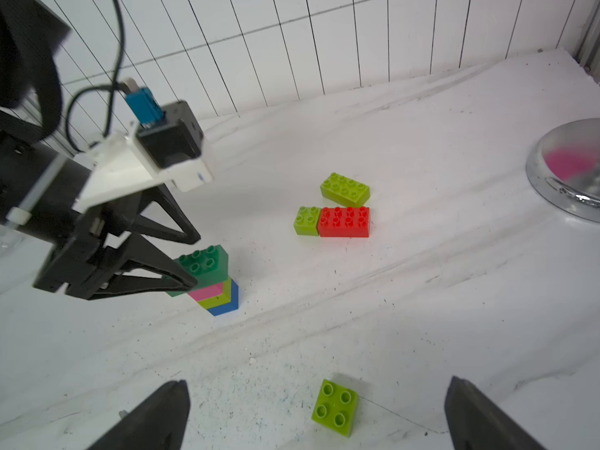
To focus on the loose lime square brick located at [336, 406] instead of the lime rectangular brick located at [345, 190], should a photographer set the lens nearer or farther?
nearer

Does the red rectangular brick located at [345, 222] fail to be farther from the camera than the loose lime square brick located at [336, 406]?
no

